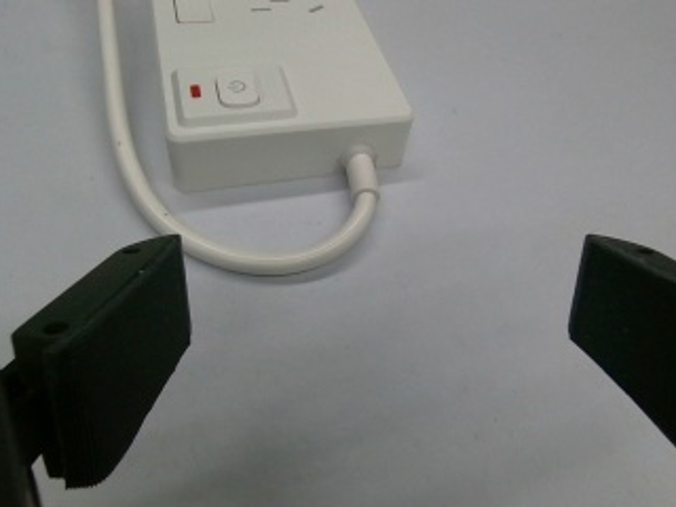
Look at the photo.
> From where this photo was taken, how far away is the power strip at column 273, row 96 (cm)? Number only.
15.7
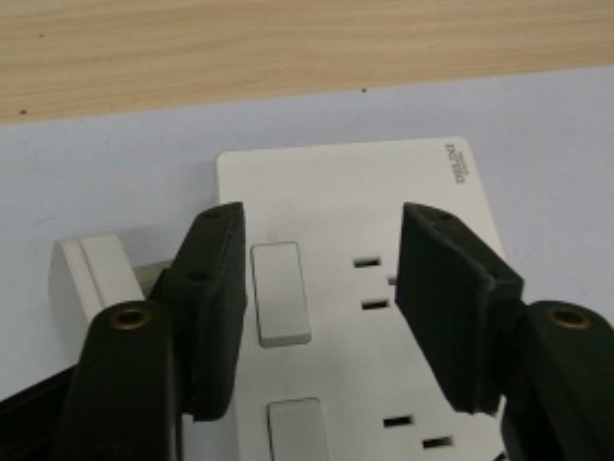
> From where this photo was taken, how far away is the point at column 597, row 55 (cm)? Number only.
24.7
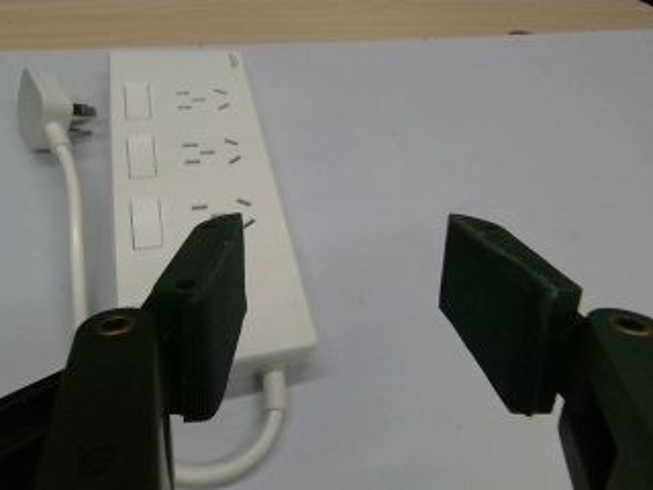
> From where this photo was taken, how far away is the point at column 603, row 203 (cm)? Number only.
32.4
